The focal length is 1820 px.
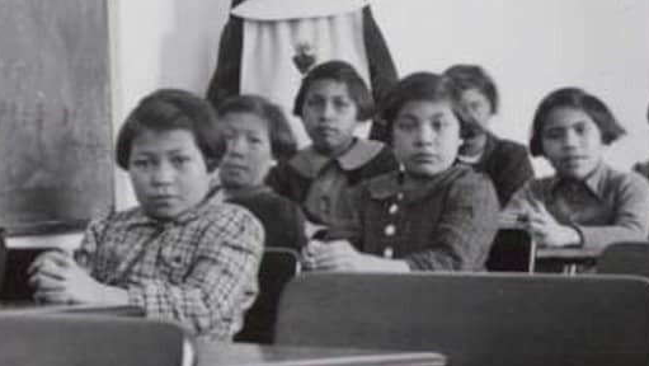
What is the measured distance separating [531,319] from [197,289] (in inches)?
54.3

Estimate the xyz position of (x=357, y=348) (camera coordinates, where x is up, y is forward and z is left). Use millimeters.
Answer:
(-175, 1927, -35)

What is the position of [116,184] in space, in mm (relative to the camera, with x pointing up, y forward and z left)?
(-6, 5542, 632)

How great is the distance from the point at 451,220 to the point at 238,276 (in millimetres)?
974

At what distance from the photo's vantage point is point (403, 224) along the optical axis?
425cm

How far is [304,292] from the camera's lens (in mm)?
1980

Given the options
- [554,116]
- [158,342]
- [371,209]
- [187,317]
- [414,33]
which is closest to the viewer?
[158,342]

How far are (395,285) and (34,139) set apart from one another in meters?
3.46

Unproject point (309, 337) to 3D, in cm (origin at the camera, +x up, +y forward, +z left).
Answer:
(-17, 196, 2)

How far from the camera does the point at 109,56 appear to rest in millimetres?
5527

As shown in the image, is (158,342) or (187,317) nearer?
(158,342)

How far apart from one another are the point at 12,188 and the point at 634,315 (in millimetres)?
3640

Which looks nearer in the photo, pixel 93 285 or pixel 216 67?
pixel 93 285

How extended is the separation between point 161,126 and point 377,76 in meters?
2.43

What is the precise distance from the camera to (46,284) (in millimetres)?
3004

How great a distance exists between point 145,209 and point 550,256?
1339mm

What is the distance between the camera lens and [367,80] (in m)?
5.75

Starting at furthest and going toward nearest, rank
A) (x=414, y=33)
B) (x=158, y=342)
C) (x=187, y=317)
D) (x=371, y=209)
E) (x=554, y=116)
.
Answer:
(x=414, y=33) > (x=554, y=116) > (x=371, y=209) > (x=187, y=317) > (x=158, y=342)

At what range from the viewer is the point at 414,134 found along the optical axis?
14.0 feet

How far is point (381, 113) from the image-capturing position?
182 inches

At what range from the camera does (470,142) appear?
222 inches

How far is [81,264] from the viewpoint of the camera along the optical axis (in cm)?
350

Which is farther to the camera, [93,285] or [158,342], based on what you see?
[93,285]
